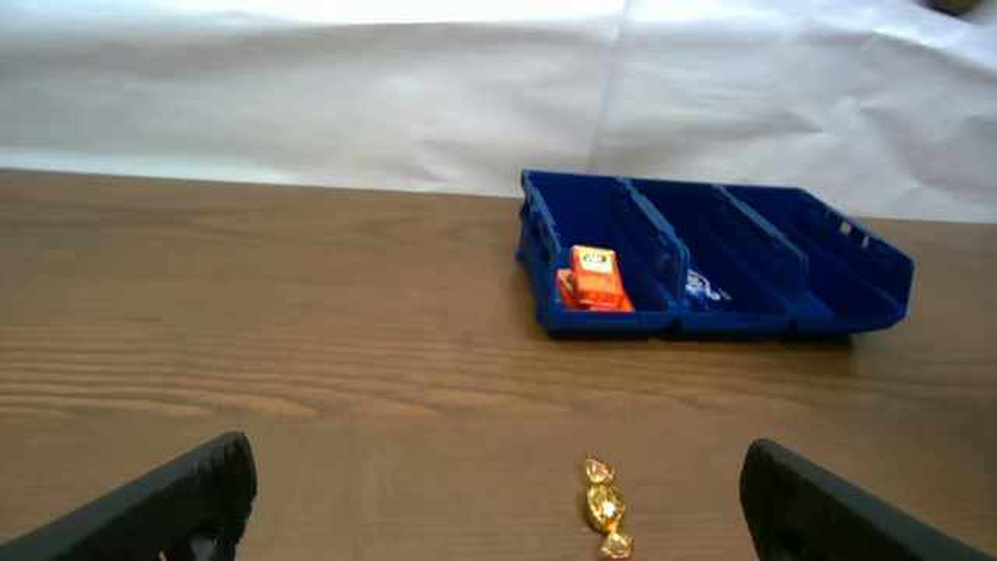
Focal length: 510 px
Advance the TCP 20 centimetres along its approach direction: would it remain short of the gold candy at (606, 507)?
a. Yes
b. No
b

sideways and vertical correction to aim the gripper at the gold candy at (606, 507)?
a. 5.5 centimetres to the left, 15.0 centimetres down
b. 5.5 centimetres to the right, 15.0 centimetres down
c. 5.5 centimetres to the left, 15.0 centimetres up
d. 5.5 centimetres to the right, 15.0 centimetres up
b

